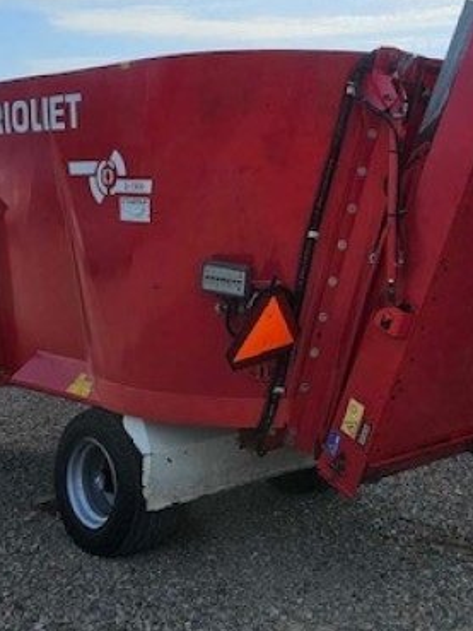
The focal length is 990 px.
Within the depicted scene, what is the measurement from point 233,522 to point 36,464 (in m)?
2.13

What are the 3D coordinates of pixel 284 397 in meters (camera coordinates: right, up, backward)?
(0.24, -0.39, -4.98)

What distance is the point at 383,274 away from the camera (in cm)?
454

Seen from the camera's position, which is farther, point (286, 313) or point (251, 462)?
point (251, 462)

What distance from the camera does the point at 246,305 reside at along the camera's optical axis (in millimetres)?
4871

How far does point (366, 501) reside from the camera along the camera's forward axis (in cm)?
662

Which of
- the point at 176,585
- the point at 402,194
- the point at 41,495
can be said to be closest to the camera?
the point at 402,194

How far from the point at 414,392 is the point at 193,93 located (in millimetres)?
1818

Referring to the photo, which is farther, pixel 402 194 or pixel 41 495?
pixel 41 495

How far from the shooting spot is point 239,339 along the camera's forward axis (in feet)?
15.7

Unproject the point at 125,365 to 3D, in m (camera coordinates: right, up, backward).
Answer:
(-0.59, -0.25, -5.38)

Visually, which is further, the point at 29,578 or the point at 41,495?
the point at 41,495

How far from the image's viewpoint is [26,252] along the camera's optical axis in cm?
621

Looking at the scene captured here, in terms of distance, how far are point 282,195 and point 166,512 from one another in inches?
76.3

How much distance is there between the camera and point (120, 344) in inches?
212

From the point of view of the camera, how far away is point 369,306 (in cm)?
463

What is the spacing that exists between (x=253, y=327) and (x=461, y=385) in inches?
44.2

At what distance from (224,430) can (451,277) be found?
1.64m

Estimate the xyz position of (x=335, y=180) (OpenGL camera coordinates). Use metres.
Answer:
(0.47, 0.64, -4.64)

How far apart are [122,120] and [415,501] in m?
3.21

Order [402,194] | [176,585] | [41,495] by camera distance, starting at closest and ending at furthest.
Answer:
[402,194] → [176,585] → [41,495]

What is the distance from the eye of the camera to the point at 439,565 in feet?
18.3

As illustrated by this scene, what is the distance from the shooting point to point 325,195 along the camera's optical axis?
4668 mm
